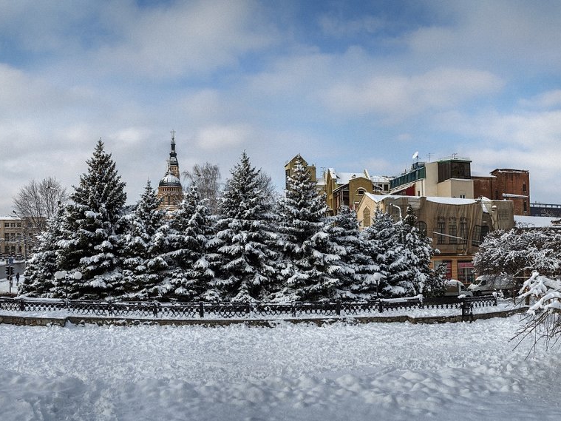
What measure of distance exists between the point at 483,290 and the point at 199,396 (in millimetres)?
31138

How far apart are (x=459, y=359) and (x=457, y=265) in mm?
38269

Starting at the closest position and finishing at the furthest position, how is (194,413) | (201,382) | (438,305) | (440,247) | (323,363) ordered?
(194,413)
(201,382)
(323,363)
(438,305)
(440,247)

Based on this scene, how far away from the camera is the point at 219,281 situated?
21454mm

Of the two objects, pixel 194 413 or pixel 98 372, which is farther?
pixel 98 372

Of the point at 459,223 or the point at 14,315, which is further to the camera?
the point at 459,223

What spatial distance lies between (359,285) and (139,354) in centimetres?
1268

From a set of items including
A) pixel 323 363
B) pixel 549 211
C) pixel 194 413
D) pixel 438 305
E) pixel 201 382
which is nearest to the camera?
pixel 194 413

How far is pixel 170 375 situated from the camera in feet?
32.2

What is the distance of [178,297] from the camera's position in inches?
841

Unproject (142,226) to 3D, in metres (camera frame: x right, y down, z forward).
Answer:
(-6.43, 0.73, 22.45)

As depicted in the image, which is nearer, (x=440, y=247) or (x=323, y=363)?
(x=323, y=363)

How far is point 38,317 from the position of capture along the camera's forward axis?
16.3 m

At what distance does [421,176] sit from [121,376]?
5194 centimetres

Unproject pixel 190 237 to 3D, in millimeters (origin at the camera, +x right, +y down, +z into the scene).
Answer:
(-4043, 1193, 21796)

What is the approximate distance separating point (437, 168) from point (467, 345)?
147 ft

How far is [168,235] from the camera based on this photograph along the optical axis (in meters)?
22.1

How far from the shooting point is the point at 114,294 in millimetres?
21969

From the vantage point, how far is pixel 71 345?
12.7m

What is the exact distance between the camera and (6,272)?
177 ft

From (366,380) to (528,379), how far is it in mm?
3162

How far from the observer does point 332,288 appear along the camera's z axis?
2161 centimetres

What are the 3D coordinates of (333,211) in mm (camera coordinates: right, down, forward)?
(5361, 84, 51314)
